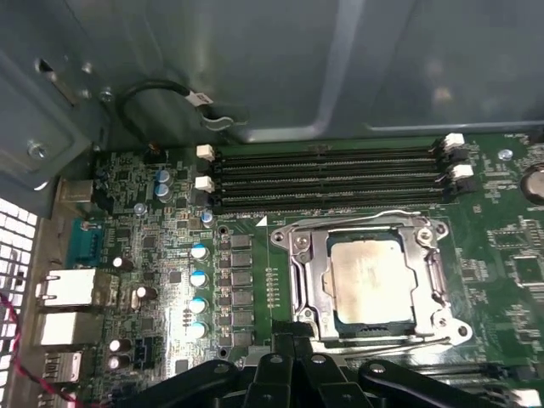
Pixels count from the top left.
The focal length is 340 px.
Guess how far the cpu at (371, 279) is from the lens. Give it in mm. 181
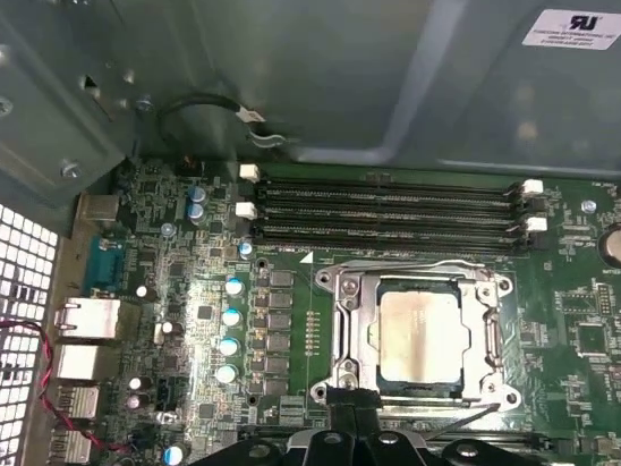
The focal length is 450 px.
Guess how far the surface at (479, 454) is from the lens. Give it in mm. 106
